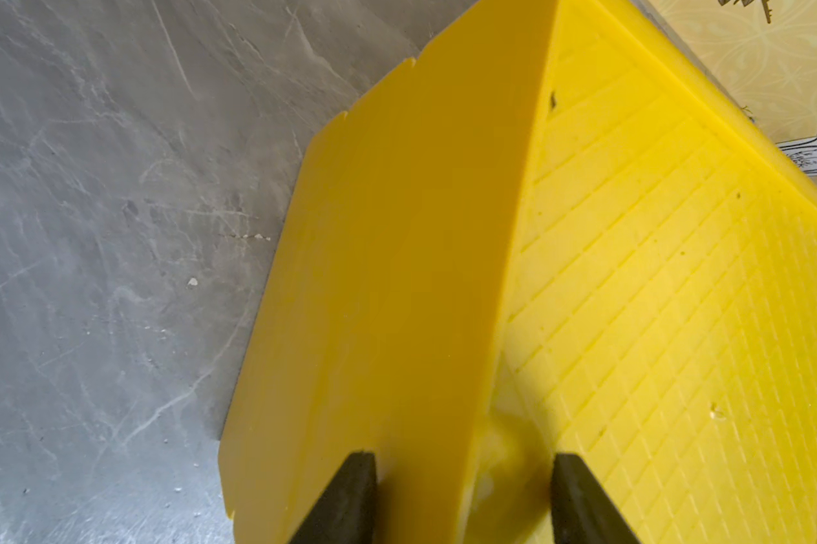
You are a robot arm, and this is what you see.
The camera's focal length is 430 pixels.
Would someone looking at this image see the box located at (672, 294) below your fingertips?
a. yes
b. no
b. no
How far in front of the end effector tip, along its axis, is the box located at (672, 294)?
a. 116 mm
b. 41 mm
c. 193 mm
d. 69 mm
b. 41 mm
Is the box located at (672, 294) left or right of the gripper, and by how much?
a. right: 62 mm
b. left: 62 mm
a. right: 62 mm
